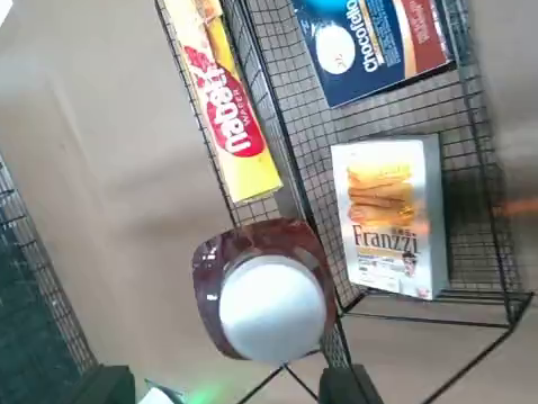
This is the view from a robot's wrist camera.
Operator: Tallying items from right to left across the image, does the white-and-orange packet at (389, 217) get tallied before the yellow-and-red packet at (217, 105)?
Robot: yes
Operator: Which of the white-and-orange packet at (389, 217) or the yellow-and-red packet at (217, 105) would a ball rolled straight from the camera at constant speed take longer to hit, if aimed at each in turn?
Robot: the white-and-orange packet
Operator: Suppose the image were accidentally flipped left-to-right. On which side of centre would the white-and-orange packet at (389, 217) then be, left or right?
Robot: left
